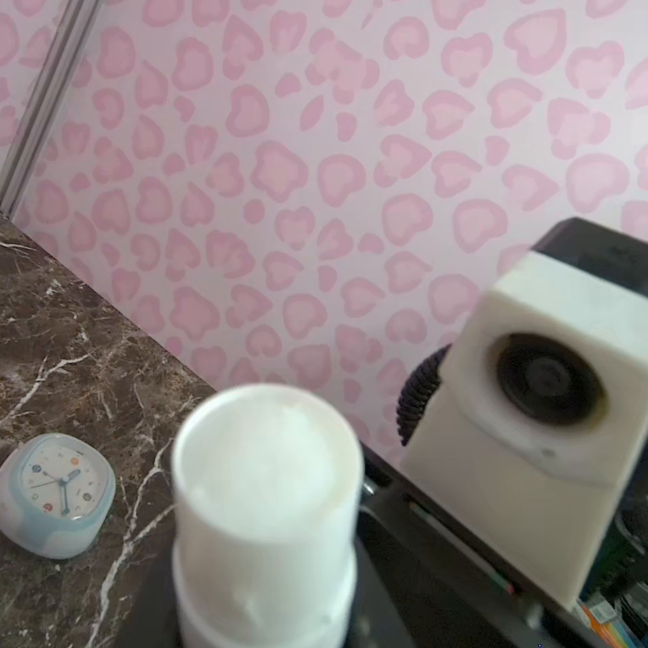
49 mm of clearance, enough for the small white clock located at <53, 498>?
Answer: no
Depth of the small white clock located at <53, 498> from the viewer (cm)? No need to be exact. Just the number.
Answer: 41
